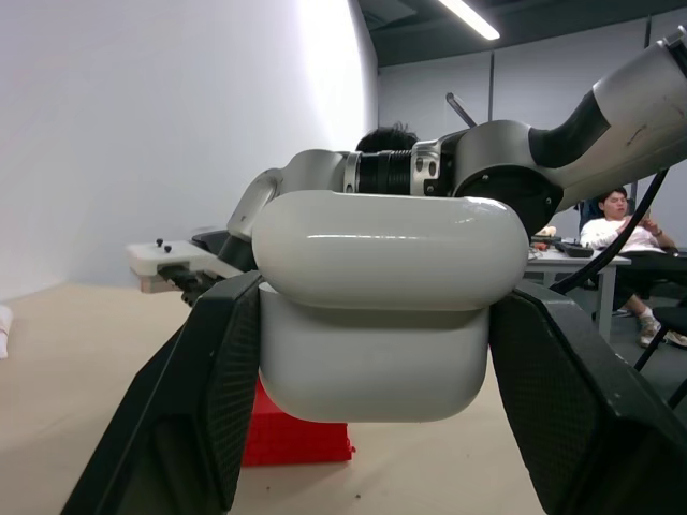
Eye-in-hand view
The closed white case at (376, 305) lies at roughly 8 centimetres from the camera.
Between the surface at (501, 342) and the surface at (220, 479), the more distant from the lens is the surface at (501, 342).
Seen from the camera, the surface at (373, 406) lies at a depth of 9 centimetres.
